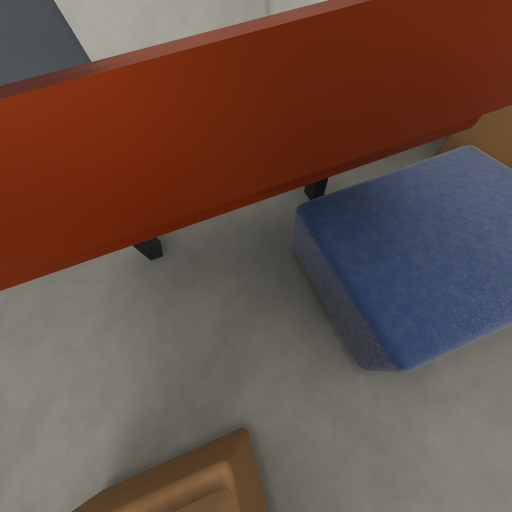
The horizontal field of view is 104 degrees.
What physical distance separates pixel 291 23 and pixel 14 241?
23.60 inches

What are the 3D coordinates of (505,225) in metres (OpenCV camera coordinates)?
(1.164, -0.142, 0.932)

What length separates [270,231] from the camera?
159.7 cm

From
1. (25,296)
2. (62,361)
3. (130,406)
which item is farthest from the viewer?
(25,296)

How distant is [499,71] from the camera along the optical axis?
0.456 m

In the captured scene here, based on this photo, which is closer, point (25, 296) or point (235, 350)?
point (235, 350)

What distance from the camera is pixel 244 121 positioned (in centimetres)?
35.2

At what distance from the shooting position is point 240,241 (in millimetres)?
1579

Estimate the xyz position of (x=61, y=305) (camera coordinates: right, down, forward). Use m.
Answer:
(-1.424, 0.362, 1.461)

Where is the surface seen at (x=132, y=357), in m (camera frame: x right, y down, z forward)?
(-0.766, 0.630, 1.239)

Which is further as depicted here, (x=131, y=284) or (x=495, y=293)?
(x=131, y=284)

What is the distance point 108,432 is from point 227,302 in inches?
35.88

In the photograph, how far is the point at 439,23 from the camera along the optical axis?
33.4cm

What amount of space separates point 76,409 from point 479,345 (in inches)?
89.51

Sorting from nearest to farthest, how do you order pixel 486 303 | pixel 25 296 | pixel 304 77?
pixel 304 77, pixel 486 303, pixel 25 296

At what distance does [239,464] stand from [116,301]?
125.7 cm

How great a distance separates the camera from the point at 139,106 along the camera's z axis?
286 mm

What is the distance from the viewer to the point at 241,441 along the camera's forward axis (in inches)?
33.16

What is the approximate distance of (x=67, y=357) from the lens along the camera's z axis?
4.192ft

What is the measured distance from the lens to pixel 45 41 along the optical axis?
135.5cm

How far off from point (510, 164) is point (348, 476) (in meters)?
2.084

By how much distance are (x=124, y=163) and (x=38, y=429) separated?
1671mm
